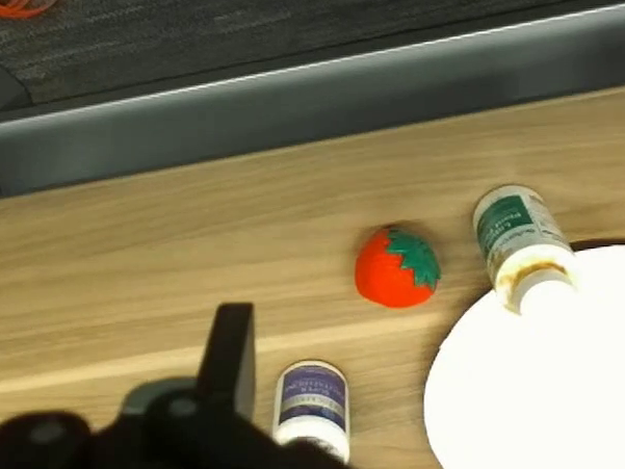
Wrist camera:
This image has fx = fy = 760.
[request] I'd like the distance from the camera to point (285,193). (Unit: cm)
[reply] Roughly 43.2 centimeters.
[request] distance from camera to point (408,275)? (Unit: cm)
[reply] Roughly 40.6 centimeters.
[request] Which would the camera see as farther away: point (605,26) or point (31,350)?
[reply] Point (605,26).
[request] Please determine how far apart point (31,350) and point (514,467) are. (Unit: cm)
[reply] Roughly 32.2 centimeters.
